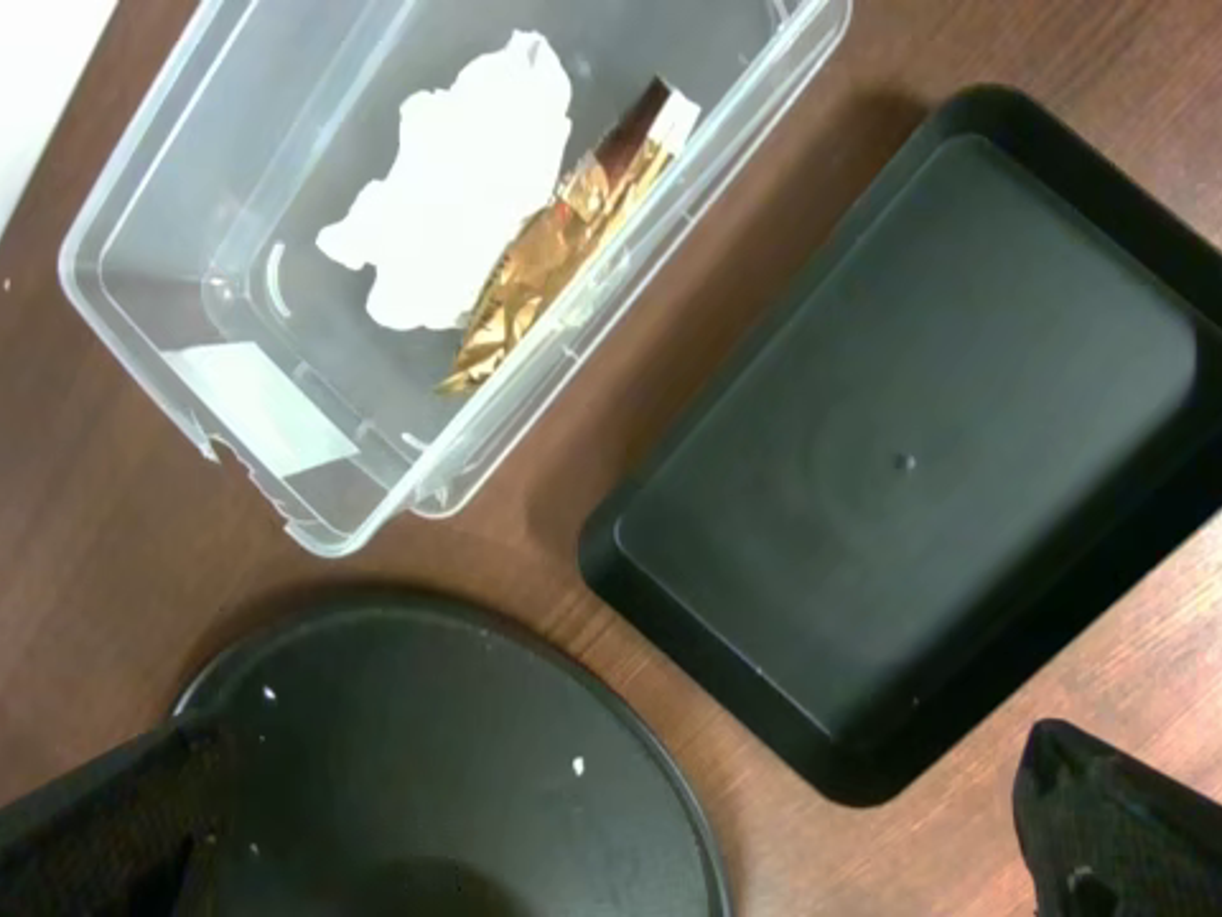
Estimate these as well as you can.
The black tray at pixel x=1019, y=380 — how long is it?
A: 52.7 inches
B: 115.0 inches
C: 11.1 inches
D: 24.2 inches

C: 11.1 inches

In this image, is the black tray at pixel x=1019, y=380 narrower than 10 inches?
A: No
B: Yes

B: Yes

